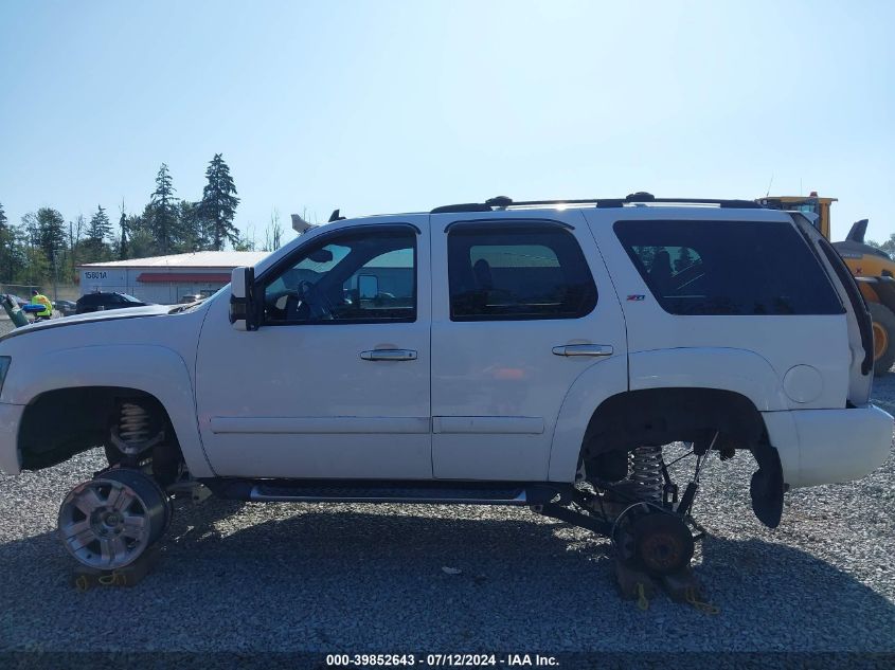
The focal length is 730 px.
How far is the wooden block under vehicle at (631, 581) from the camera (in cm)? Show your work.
Edges: (612, 566), (656, 589)
Physical size ≈ 28.3 cm
Size in the image = √((656 - 612)² + (589 - 566)²) = 50 px
Distance from the camera = focal length × physical size / size in the image = 730 × 28.3 / 50 = 413.2 cm
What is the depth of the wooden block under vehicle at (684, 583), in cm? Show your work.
Edges: (682, 569), (696, 604)
Physical size ≈ 21.8 cm
Size in the image = √((696 - 682)² + (604 - 569)²) = 38 px
Distance from the camera = focal length × physical size / size in the image = 730 × 21.8 / 38 = 418.8 cm
